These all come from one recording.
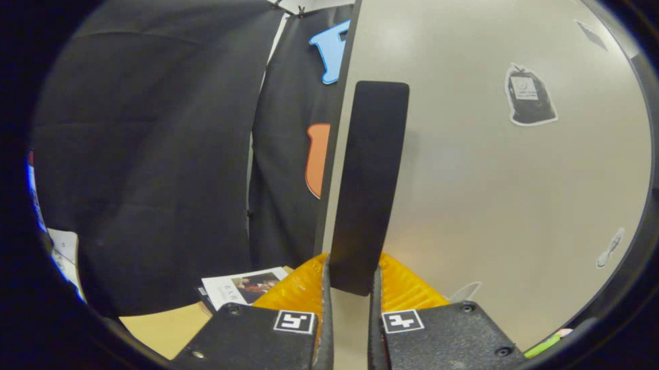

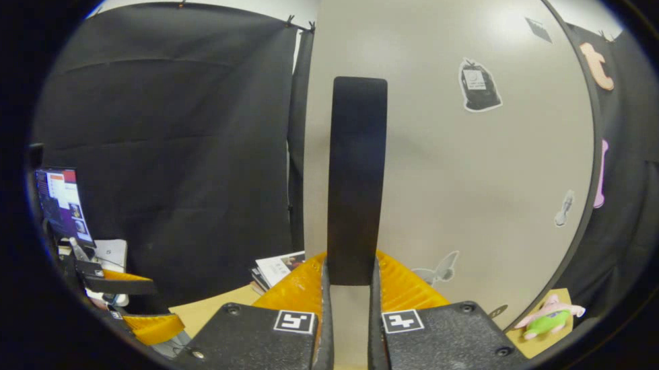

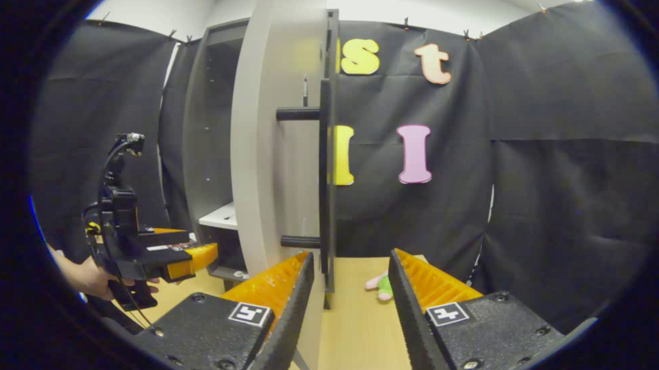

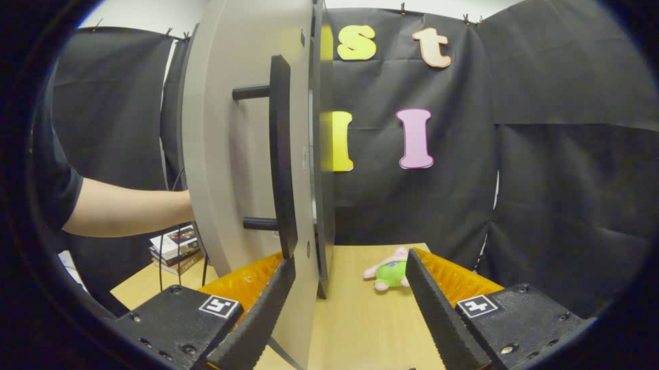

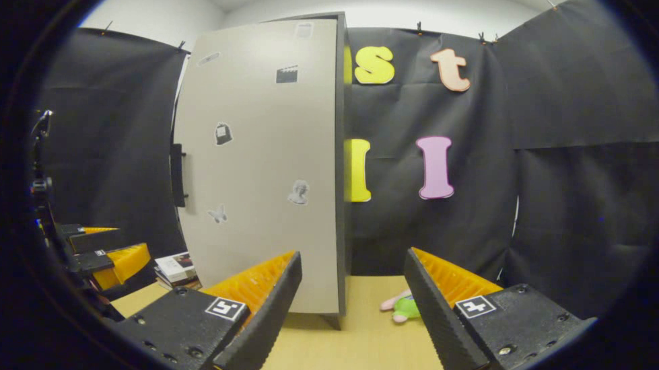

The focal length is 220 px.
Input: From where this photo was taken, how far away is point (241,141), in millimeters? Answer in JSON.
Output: {"answer_mm": 433}
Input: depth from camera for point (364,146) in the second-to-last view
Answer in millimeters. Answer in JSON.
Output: {"answer_mm": 978}
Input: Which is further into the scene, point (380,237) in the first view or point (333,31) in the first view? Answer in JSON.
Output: {"answer": "point (333,31) in the first view"}
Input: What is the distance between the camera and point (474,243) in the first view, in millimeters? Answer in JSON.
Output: {"answer_mm": 137}
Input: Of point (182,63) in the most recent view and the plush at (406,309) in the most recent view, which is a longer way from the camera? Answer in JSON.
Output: {"answer": "point (182,63) in the most recent view"}
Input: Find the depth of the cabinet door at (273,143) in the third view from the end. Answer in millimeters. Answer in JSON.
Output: {"answer_mm": 168}
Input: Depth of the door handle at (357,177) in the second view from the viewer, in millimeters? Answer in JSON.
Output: {"answer_mm": 110}
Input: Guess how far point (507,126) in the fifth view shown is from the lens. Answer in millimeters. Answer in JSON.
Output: {"answer_mm": 748}
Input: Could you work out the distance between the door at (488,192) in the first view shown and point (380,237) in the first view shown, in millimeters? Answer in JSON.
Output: {"answer_mm": 93}
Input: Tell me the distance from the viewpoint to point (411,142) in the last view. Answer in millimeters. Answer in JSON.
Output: {"answer_mm": 902}
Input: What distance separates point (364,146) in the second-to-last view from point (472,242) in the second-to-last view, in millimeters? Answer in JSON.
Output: {"answer_mm": 831}
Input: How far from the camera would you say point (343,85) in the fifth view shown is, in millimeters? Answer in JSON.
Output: {"answer_mm": 408}
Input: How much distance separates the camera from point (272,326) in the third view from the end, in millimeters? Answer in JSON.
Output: {"answer_mm": 70}
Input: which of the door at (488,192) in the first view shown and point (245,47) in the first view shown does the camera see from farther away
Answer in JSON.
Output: {"answer": "point (245,47) in the first view shown"}
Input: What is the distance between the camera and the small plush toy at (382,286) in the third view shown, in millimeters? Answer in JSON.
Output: {"answer_mm": 619}
